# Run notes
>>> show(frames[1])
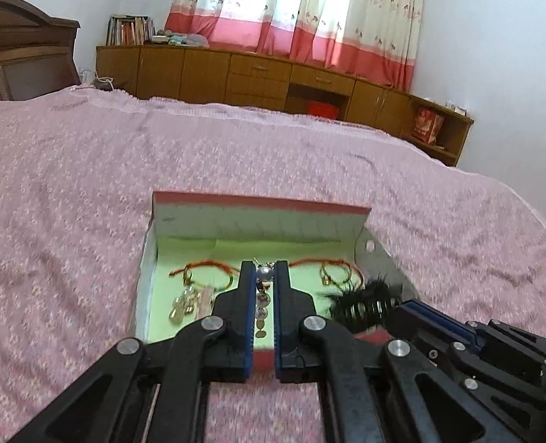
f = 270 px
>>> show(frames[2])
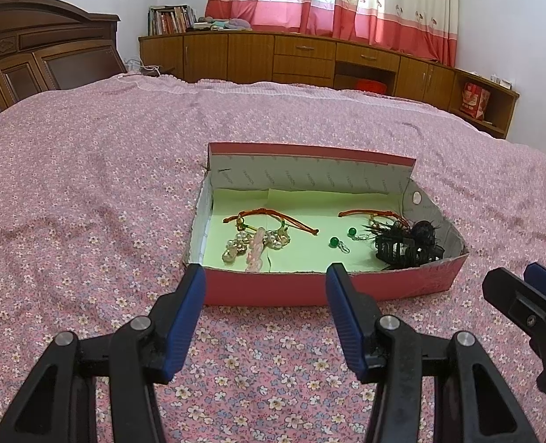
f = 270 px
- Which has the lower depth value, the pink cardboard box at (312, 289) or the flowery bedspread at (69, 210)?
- The pink cardboard box.
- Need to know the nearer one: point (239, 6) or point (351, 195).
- Point (351, 195).
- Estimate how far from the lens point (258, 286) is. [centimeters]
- 20.7 centimeters.
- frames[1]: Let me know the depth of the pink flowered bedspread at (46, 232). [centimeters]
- 26.7 centimeters.
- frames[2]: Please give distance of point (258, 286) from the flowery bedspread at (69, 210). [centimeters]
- 28.0 centimeters.
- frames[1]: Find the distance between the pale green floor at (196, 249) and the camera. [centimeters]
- 31.4 centimeters.
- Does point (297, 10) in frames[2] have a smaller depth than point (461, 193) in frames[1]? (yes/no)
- No.
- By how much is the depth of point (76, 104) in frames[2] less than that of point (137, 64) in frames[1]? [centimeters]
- 115.4 centimeters.
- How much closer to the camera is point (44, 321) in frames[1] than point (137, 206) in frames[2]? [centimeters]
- 14.0 centimeters.
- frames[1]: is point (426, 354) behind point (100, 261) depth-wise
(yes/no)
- No.
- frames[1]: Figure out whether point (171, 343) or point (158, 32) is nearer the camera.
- Point (171, 343).
